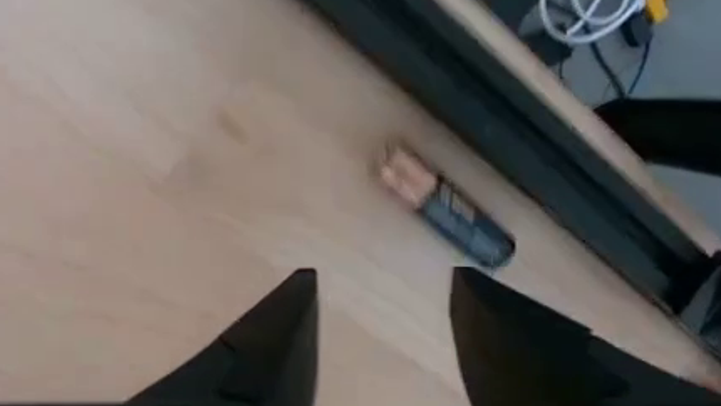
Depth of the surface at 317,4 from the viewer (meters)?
The depth of the surface at 317,4 is 0.133 meters.
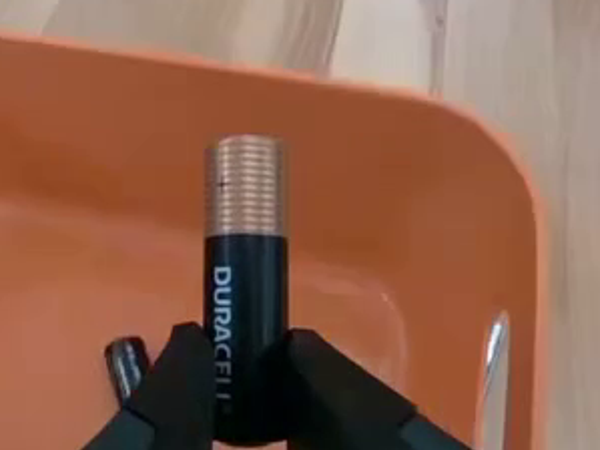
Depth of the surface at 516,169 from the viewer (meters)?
The depth of the surface at 516,169 is 0.164 meters.
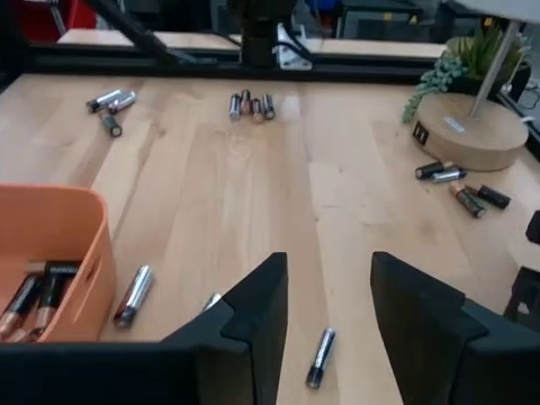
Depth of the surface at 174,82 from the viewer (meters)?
The depth of the surface at 174,82 is 0.572 meters.
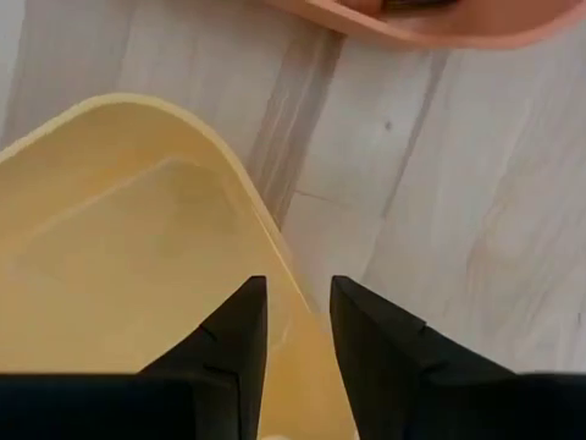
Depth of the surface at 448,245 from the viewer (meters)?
The depth of the surface at 448,245 is 0.199 meters.
